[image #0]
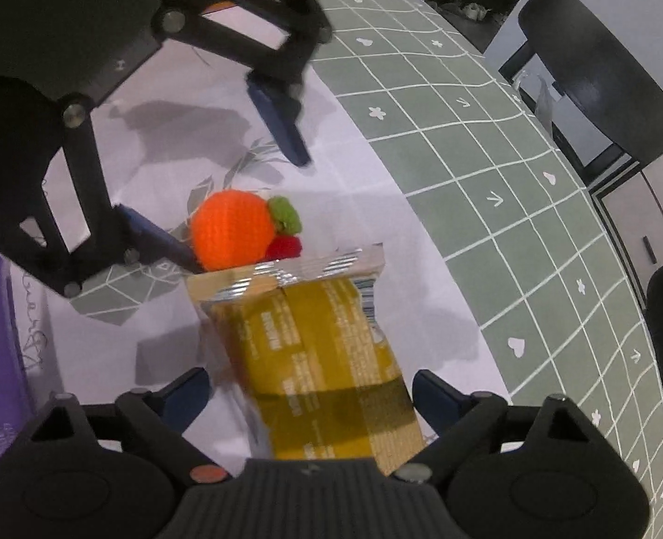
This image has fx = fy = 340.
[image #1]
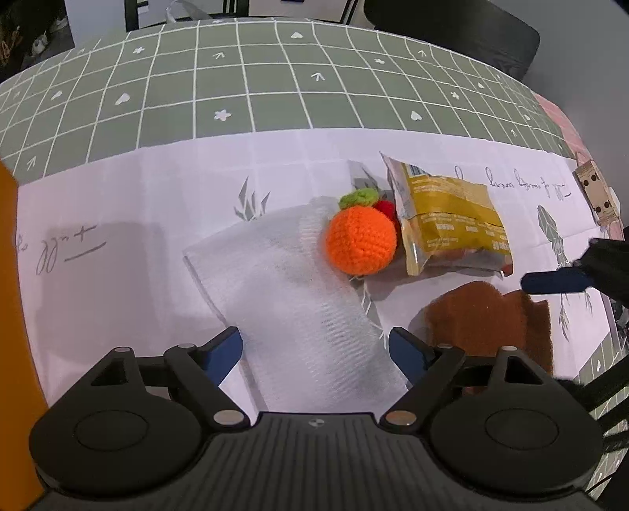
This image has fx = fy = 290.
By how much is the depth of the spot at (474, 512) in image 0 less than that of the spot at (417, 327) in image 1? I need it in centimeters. 14.1 cm
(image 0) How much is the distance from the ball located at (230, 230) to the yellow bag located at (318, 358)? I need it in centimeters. 6.4 cm
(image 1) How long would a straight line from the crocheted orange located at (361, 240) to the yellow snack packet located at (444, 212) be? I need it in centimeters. 6.4 cm
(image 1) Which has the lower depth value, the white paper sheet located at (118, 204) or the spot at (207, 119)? the white paper sheet located at (118, 204)
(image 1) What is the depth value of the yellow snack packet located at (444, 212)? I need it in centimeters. 17.4 cm
